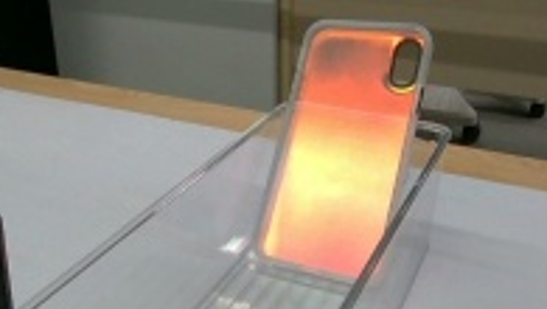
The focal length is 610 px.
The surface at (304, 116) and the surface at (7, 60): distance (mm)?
1515 mm
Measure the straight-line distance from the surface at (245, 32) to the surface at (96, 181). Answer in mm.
1256 mm
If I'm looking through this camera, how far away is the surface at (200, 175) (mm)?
285 mm
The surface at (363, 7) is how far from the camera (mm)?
1506 mm
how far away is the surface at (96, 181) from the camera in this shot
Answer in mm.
431 mm
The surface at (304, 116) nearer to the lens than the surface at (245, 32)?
yes
